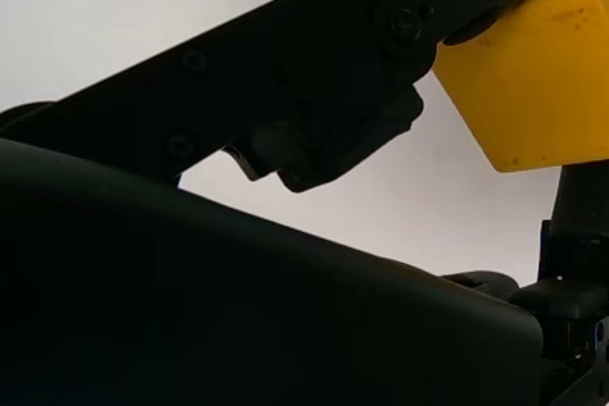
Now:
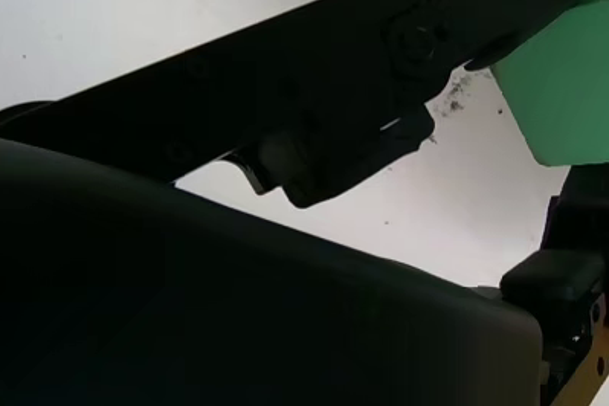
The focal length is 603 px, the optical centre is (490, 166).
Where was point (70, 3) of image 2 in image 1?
out of view
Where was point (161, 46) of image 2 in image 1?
out of view
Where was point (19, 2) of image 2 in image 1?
out of view
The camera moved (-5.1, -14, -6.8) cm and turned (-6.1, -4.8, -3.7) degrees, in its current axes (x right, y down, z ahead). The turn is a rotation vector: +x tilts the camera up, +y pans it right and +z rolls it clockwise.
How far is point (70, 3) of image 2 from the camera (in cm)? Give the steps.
Same point in image 1: out of view, so can't triangulate
Estimated depth ≈ 30.5 cm
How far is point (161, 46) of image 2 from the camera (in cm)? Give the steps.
Same point in image 1: out of view, so can't triangulate
Estimated depth ≈ 30.6 cm
